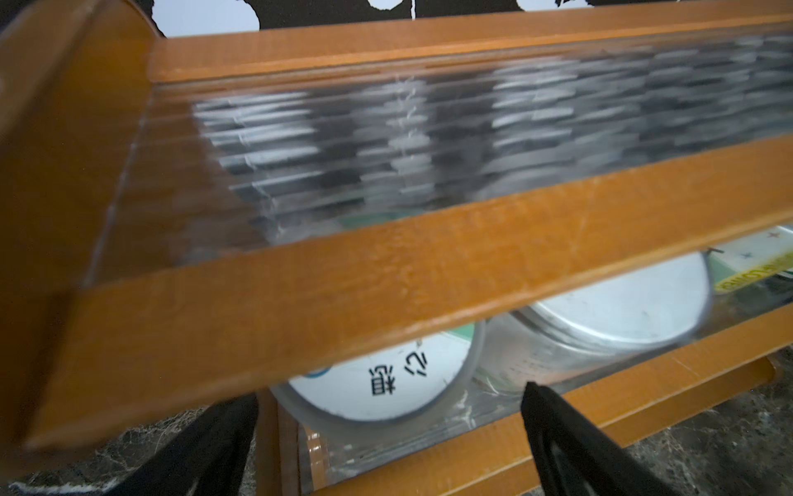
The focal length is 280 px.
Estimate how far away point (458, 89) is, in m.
0.090
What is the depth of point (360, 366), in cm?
8.6
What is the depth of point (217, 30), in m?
0.299
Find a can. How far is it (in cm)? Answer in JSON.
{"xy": [384, 395], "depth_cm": 8.3}
